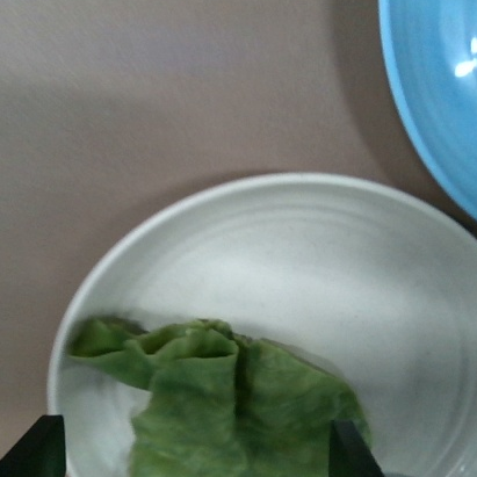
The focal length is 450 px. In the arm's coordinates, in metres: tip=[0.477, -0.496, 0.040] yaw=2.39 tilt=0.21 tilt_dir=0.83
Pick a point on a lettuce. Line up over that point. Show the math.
Lettuce: pixel (223, 433)
Spot straight below the gripper: (201, 400)
Error right in the picture: about 0.009 m
Error up in the picture: about -0.017 m
Picture right, in the arm's axes = (cos(yaw), sin(yaw)) = (cos(2.39), sin(2.39)) = (-0.731, 0.683)
Picture up, in the arm's axes = (-sin(yaw), cos(yaw)) = (-0.683, -0.731)
Move = error right * picture right + error up * picture up = 0.009 * (-0.731, 0.683) + (-0.017) * (-0.683, -0.731) = (0.005, 0.019) m
New position = tip + move = (0.477, -0.496) + (0.005, 0.019) = (0.482, -0.477) m
Length of the move = sqrt(0.005^2 + 0.019^2) = 0.01965 m
Lined up already (within 0.02 m)? 0.01965 < 0.02, so yes
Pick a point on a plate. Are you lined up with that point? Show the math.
Plate: pixel (398, 301)
Spot straight below the gripper: (201, 400)
Error right in the picture: about 0.085 m
Error up in the picture: about 0.038 m
Picture right, in the arm's axes = (cos(yaw), sin(yaw)) = (cos(2.39), sin(2.39)) = (-0.731, 0.683)
Picture up, in the arm's axes = (-sin(yaw), cos(yaw)) = (-0.683, -0.731)
Move = error right * picture right + error up * picture up = 0.085 * (-0.731, 0.683) + 0.038 * (-0.683, -0.731) = (-0.088, 0.030) m
New position = tip + move = (0.477, -0.496) + (-0.088, 0.030) = (0.389, -0.466) m
Length of the move = sqrt((-0.088)^2 + 0.030^2) = 0.093 m
Lined up (within 0.02 m)? 0.093 >= 0.02, so no
